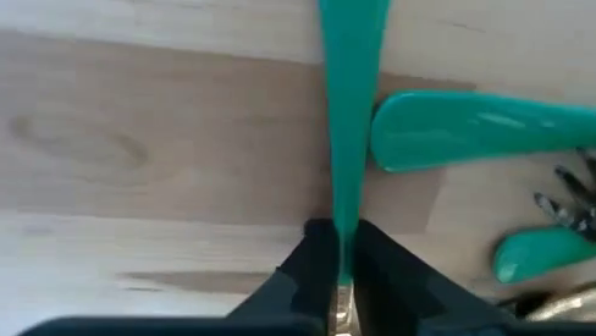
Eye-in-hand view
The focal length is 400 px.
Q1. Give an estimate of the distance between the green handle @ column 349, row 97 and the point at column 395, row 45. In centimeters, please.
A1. 1.2 cm

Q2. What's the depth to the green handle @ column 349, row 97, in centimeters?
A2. 7.5 cm

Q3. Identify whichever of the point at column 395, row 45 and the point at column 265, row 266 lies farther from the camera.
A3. the point at column 265, row 266

